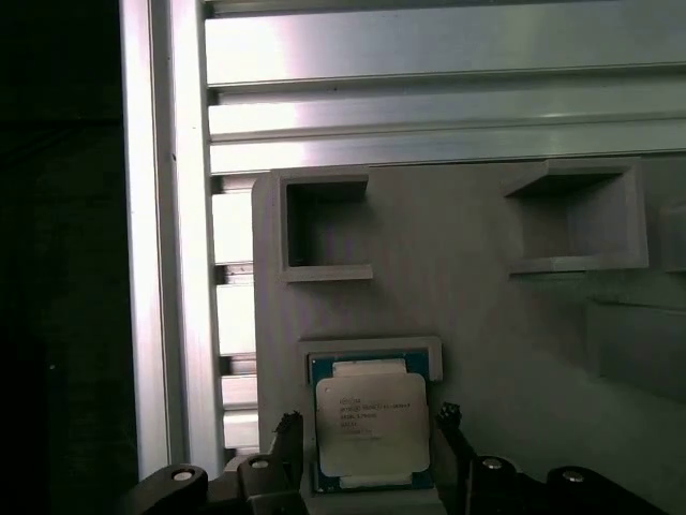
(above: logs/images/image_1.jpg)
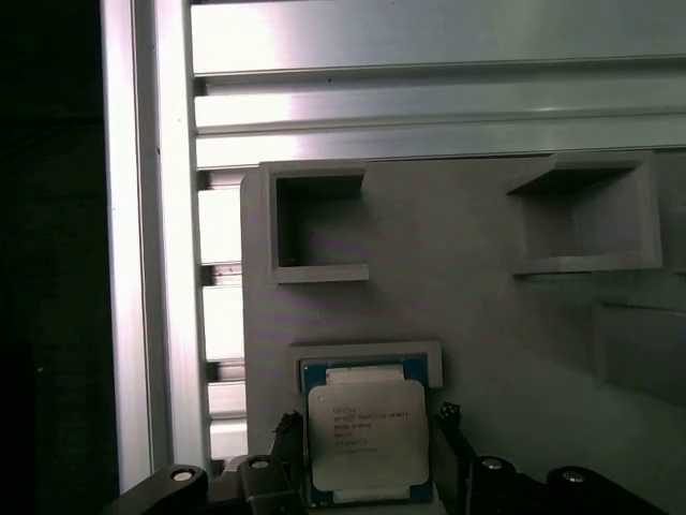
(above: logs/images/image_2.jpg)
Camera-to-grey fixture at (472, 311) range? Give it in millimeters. Measured from the camera, the grey fixture at (472, 311) is 172 mm away.
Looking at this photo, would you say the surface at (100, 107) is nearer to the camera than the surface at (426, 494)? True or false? False.
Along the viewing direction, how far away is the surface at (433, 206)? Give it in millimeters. The surface at (433, 206) has a depth from the camera of 173 mm.
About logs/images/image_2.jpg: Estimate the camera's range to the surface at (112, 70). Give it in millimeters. The scene depth at the surface at (112, 70) is 176 mm.
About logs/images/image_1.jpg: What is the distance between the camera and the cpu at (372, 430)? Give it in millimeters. The cpu at (372, 430) is at a depth of 163 mm.
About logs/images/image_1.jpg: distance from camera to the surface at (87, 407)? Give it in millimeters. The surface at (87, 407) sits 1006 mm from the camera.
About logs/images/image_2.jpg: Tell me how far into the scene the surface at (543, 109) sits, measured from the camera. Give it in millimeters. Measured from the camera, the surface at (543, 109) is 182 mm away.
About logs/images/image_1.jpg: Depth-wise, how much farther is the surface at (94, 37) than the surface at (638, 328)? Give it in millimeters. With the surface at (638, 328) set to zero depth, the surface at (94, 37) sits at 871 mm.
